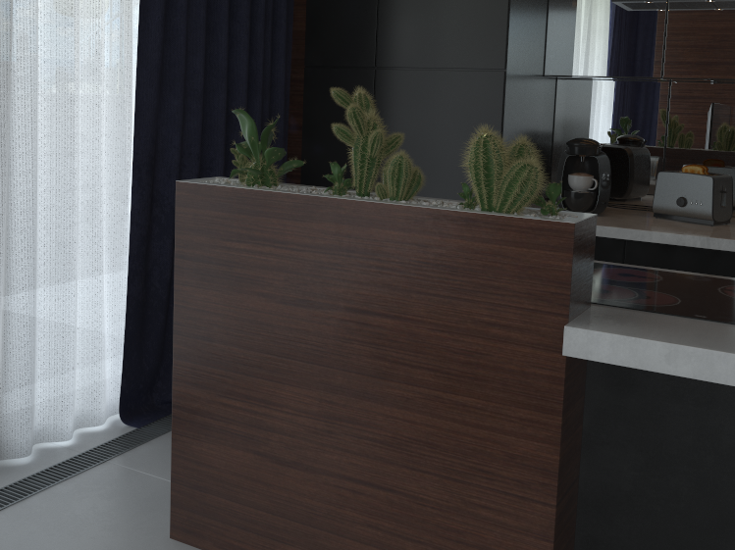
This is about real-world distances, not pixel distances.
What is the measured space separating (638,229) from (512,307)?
58.8 inches

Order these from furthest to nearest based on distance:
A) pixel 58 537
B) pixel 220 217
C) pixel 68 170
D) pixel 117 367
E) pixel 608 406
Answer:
pixel 117 367 > pixel 68 170 > pixel 58 537 > pixel 220 217 > pixel 608 406

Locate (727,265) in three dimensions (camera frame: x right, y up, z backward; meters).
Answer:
(1.25, 0.04, -3.03)

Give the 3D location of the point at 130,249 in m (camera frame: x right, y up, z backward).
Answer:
(-0.84, 0.09, -3.06)

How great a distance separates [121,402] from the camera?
316 cm

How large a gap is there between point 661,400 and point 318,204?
865 millimetres

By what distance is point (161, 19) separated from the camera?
2.97m

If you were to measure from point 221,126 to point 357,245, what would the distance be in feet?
5.06

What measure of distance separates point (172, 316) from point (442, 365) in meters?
1.67

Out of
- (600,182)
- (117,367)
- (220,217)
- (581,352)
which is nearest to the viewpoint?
(581,352)

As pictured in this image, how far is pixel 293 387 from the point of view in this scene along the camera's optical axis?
6.97ft

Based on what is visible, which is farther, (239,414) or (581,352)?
(239,414)

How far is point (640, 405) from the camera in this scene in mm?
1904

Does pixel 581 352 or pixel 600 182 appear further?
pixel 600 182

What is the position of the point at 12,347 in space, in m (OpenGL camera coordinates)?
(-1.12, -0.23, -2.75)

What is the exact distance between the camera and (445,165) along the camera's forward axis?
11.4 feet

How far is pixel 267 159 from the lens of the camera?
6.98 feet

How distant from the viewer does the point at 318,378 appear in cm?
209

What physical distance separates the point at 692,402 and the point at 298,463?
917 millimetres

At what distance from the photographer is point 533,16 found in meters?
3.50

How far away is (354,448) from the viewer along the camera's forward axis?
81.3 inches

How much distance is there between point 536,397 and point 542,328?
146mm
